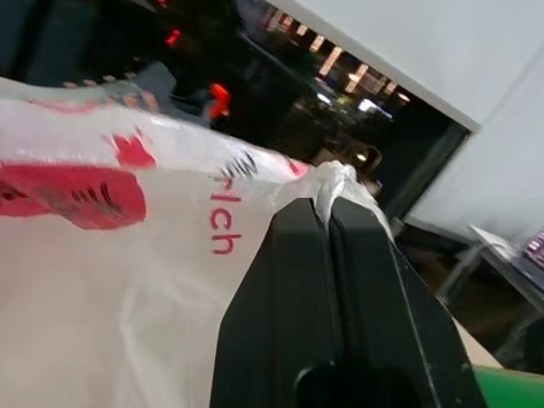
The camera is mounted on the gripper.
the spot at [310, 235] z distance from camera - 81 millimeters.
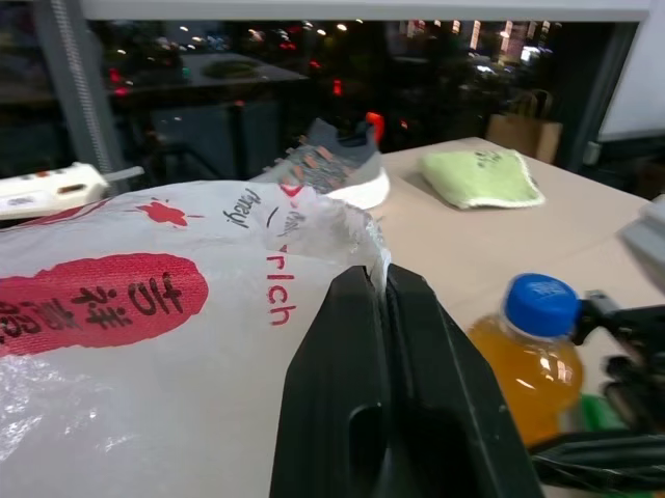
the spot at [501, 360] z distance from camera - 185 millimeters.
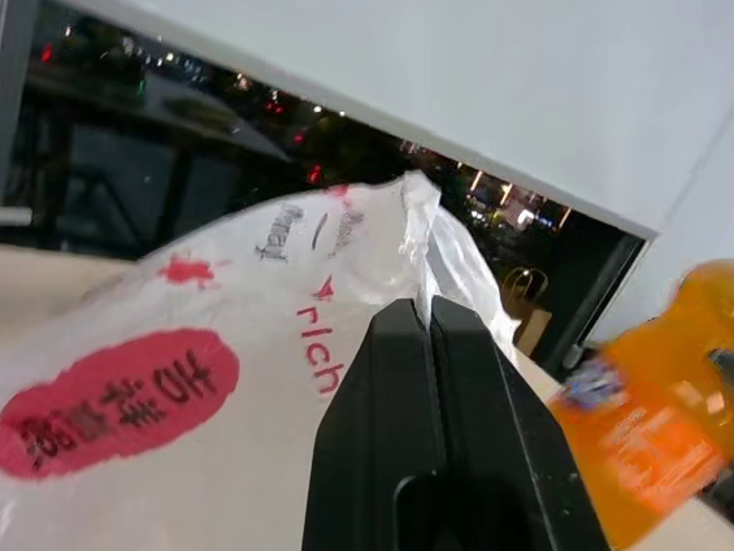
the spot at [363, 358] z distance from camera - 74 millimeters.
